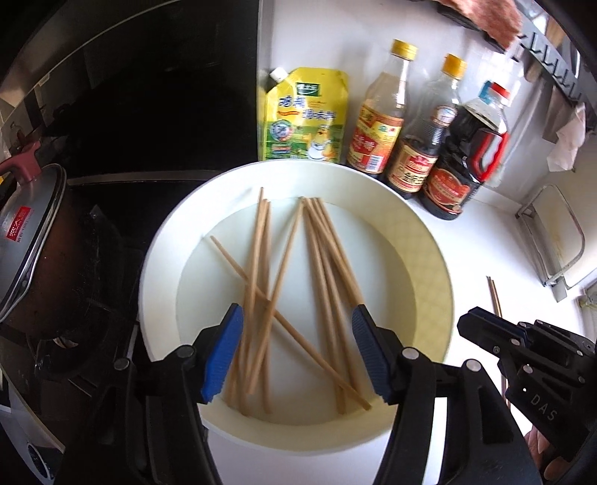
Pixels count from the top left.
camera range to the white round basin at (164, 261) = 19.4 cm
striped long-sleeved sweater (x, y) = not found
